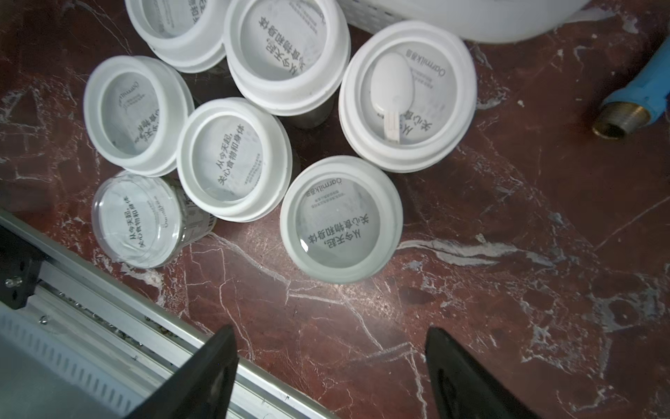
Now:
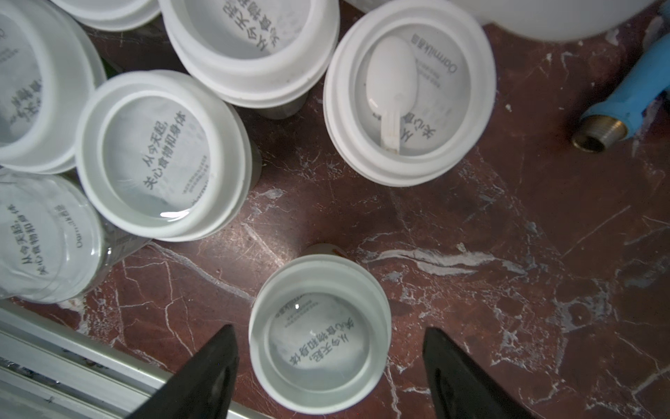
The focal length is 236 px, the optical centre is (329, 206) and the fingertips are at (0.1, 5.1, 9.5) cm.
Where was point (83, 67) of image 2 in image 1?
[182, 102]
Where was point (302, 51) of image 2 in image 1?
[320, 70]
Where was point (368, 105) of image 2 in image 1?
[373, 108]
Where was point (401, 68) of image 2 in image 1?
[397, 76]
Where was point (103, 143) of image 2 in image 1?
[192, 151]
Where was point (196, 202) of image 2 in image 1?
[253, 189]
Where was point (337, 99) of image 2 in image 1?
[347, 104]
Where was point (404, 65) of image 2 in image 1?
[400, 73]
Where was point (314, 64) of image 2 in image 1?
[330, 79]
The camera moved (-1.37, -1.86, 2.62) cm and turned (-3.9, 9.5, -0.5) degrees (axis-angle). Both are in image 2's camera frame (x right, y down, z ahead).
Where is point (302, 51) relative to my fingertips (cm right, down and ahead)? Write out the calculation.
Same point in image 1: (320, 70)
Lens distortion: small
Corrected for the turn = (320, 70) rotated by (3.9, -9.5, 0.5) degrees = (280, 44)
Disparity in x = 280 − 302 = -22 px
Pixels from centre = 280 − 329 = -49 px
Depth = (focal length × move right − pixels from centre × move ahead) / disparity = (236 × (-1.37) − (-49) × 2.62) / (-22) = (-323.32 − (-128.38)) / (-22) = -194.94 / (-22) = 8.9 cm
Right of the camera ≈ -1.0 cm
Down from the camera ≈ -5.4 cm
From the fingertips = (right, down, depth) − fingertips = (-1.0, -5.4, 8.9) − (0.1, 5.1, 9.5) = (-1.1, -10.5, -0.6) cm
Between the fingers? no
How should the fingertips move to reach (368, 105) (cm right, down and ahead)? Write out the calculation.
Same point in image 1: (373, 108)
Lens distortion: small
Corrected for the turn = (373, 108) rotated by (3.9, -9.5, 0.5) degrees = (335, 91)
Disparity in x = 335 − 368 = -33 px
Pixels from centre = 335 − 329 = 6 px
Depth = (focal length × move right − pixels from centre × move ahead) / disparity = (236 × (-1.37) − 6 × 2.62) / (-33) = (-323.32 − 15.72) / (-33) = -339.04 / (-33) = 10.3 cm
Right of the camera ≈ 1.7 cm
Down from the camera ≈ -4.1 cm
From the fingertips = (right, down, depth) − fingertips = (1.7, -4.1, 10.3) − (0.1, 5.1, 9.5) = (1.6, -9.2, 0.8) cm
Between the fingers? no
